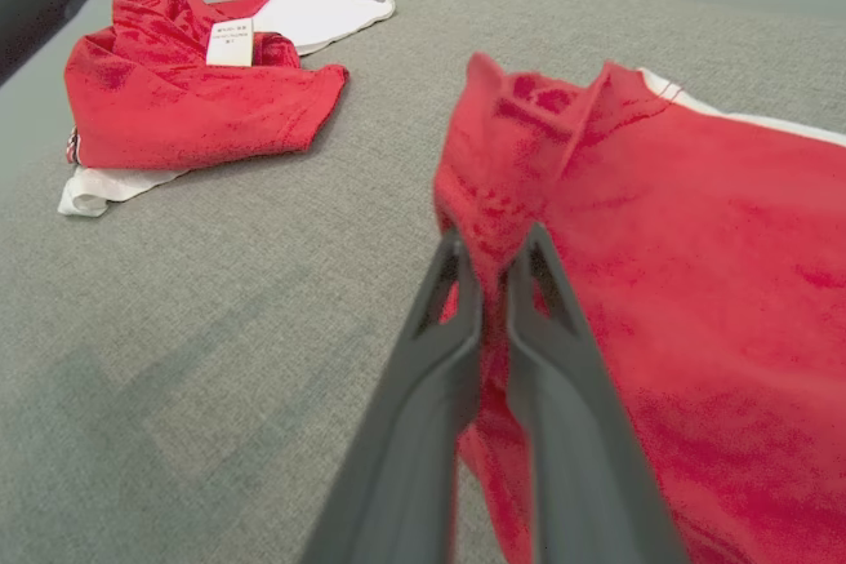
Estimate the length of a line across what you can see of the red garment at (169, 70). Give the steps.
True size: about 16.4 cm
Endpoints: (66, 70), (344, 70)
Size in pixels = 344 - 66 = 278 px
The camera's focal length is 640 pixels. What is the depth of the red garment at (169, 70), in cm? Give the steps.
Distance from the camera = focal length * true size / size in pixels = 640 * 16.4 / 278 = 37.8 cm
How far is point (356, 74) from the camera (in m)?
0.402
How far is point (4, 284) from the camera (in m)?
0.341
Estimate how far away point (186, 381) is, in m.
0.251
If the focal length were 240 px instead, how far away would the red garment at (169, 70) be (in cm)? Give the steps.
Distance from the camera = focal length * true size / size in pixels = 240 * 16.4 / 278 = 14.2 cm
